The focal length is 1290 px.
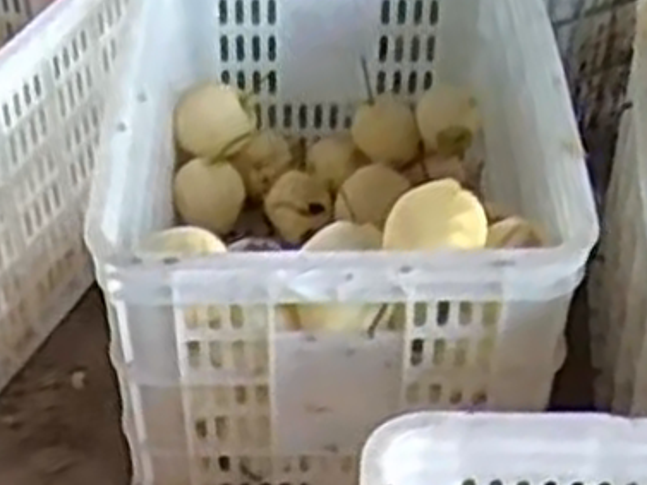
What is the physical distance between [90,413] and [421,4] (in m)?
0.53

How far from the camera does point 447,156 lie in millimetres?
1318

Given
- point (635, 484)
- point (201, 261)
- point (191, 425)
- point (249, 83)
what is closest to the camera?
point (635, 484)

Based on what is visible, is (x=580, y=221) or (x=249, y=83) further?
(x=249, y=83)

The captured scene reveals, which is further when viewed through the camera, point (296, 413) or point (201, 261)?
point (296, 413)

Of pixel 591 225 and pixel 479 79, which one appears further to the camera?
pixel 479 79

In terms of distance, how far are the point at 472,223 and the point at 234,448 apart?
0.26 meters

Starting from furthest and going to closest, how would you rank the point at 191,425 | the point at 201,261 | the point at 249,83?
the point at 249,83 → the point at 191,425 → the point at 201,261

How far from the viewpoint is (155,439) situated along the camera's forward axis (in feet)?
3.27

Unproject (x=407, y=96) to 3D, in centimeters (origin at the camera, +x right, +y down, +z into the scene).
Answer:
(8.6, -14.9, 135.1)

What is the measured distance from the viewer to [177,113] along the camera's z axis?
4.377 feet

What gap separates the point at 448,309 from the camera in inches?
36.10

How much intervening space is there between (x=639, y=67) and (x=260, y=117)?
411 mm

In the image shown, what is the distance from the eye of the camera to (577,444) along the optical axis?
0.76 m

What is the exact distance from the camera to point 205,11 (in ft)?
4.26

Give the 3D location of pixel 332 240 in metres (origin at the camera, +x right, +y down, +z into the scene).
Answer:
(0.006, -0.001, 0.939)

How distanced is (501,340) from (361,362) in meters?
0.10

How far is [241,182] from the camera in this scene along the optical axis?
1.32 meters

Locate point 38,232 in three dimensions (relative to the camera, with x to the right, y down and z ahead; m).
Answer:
(-0.263, -0.010, 1.191)

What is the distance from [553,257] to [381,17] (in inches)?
19.58

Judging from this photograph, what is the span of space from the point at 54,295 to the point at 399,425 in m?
0.58

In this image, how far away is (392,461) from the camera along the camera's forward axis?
724mm

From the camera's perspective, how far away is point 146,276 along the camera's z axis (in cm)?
88.4
